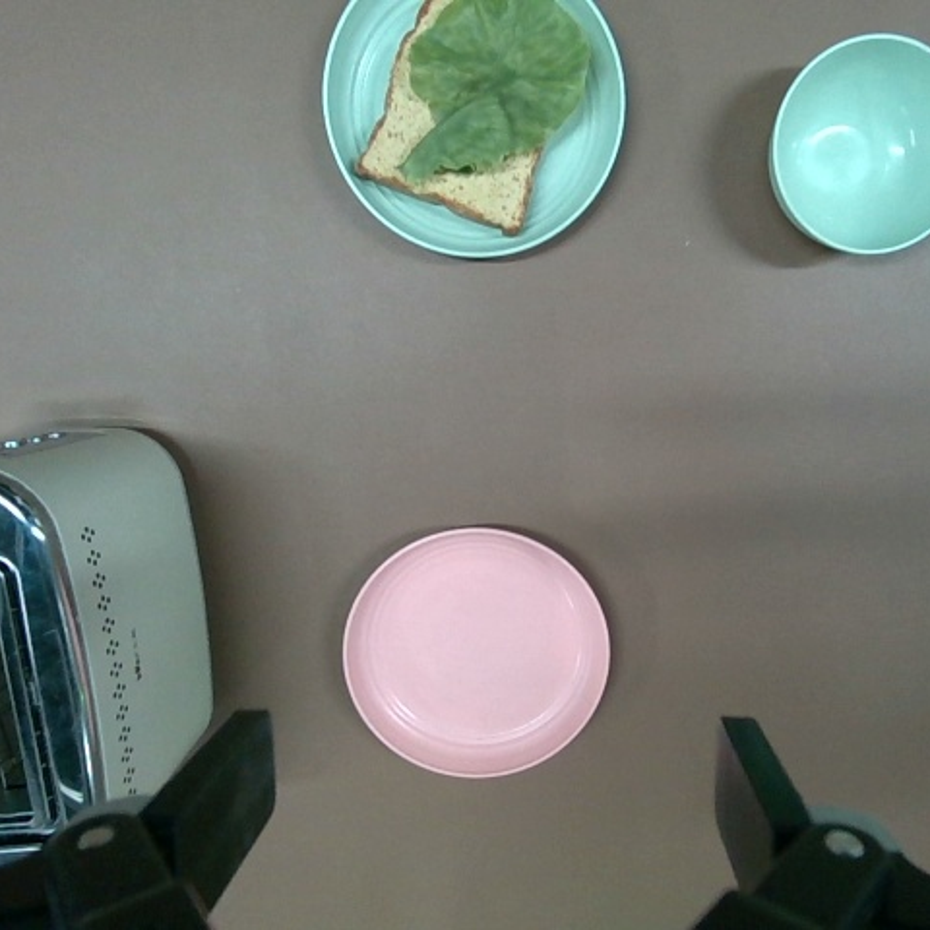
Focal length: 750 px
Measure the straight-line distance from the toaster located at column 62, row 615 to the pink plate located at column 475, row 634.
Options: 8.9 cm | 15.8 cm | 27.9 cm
27.9 cm
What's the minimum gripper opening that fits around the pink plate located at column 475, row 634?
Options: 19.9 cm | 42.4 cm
19.9 cm
